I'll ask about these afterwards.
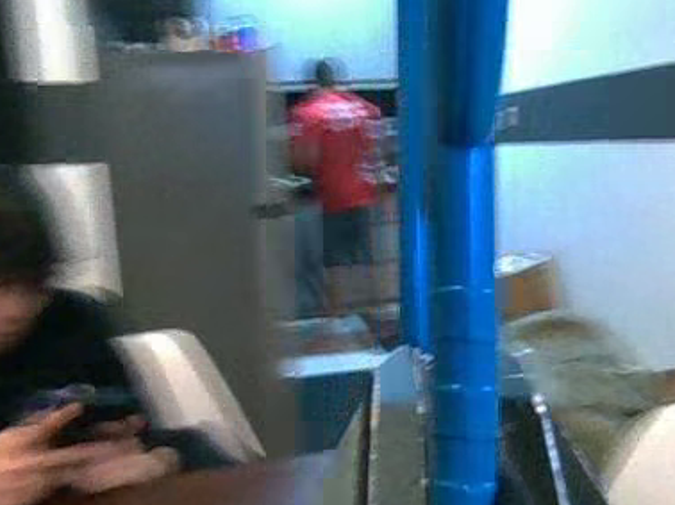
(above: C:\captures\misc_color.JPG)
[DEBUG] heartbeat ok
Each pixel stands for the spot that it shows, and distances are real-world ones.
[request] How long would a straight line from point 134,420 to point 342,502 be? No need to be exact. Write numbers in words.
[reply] Eight hundred twenty-four millimetres.
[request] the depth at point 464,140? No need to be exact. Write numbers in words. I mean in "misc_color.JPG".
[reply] Sixty-six millimetres.
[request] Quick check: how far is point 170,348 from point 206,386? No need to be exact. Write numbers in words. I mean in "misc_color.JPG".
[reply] Ninety-five millimetres.
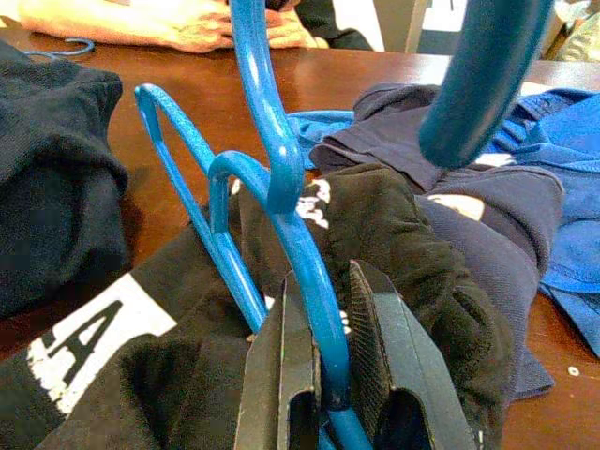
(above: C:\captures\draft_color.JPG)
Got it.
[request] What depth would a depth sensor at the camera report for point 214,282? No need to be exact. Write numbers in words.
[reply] One hundred eighty-seven millimetres.
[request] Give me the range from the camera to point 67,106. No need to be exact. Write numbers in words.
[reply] Two hundred forty-seven millimetres.
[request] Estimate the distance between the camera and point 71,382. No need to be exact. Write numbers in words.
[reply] One hundred sixty-nine millimetres.
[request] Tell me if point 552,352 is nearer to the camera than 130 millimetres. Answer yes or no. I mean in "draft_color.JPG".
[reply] No.
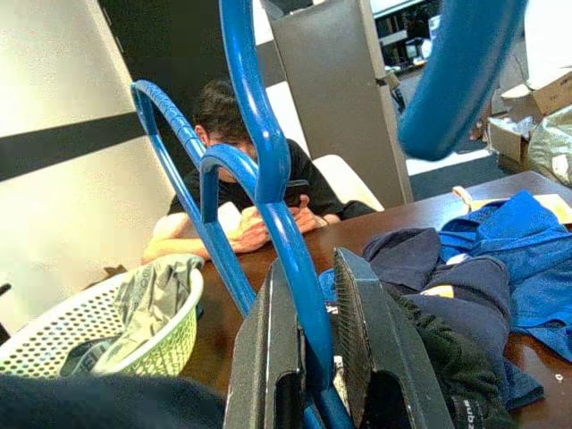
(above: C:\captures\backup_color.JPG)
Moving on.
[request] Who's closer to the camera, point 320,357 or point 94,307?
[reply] Point 320,357.
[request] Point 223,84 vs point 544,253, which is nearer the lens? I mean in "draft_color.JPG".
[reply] Point 544,253.
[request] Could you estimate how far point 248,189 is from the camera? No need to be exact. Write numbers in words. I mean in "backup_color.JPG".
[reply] Eighty millimetres.
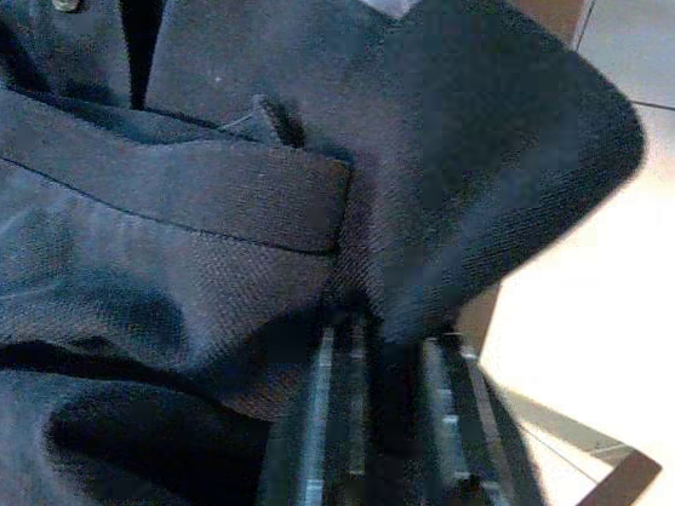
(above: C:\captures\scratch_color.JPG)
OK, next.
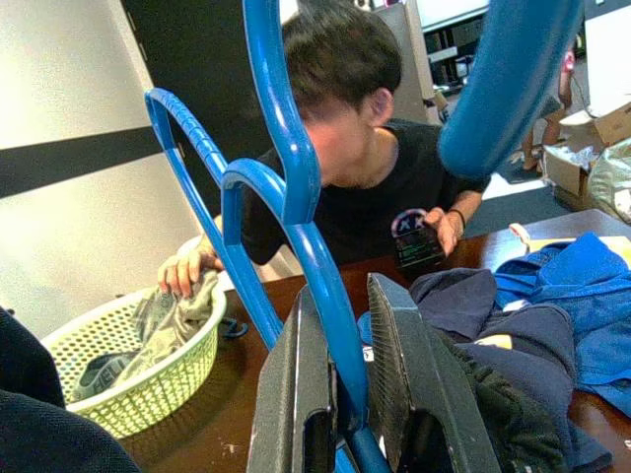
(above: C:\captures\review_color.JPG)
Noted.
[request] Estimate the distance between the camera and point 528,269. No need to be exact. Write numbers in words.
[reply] Five hundred nineteen millimetres.
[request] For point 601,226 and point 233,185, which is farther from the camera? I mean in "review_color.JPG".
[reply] Point 601,226.
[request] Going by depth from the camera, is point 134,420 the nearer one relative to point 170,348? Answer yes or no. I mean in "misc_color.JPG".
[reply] Yes.
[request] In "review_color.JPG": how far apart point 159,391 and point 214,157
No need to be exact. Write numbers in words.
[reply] Four hundred thirty-one millimetres.
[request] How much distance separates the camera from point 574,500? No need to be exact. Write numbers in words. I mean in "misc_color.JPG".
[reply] Seventy-four millimetres.
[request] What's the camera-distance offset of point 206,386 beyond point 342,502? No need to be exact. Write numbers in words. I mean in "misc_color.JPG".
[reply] One thousand two hundred seventy-five millimetres.
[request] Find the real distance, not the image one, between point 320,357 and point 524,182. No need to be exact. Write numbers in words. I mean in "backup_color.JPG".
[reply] Six hundred ninety-eight millimetres.
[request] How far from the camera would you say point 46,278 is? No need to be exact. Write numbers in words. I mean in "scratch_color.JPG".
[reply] One hundred four millimetres.
